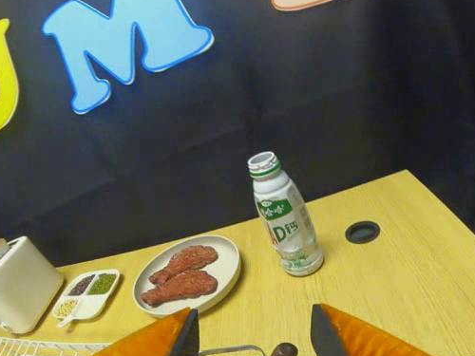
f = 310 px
Tell me if the upright drink bottle is up or down from the white toaster in this photo.
Up.
Relative position in the image: is the upright drink bottle right or left of the white toaster?
Right.
Is the measured width of the upright drink bottle above 4.1cm? Write 1 for yes and 0 for no.
1
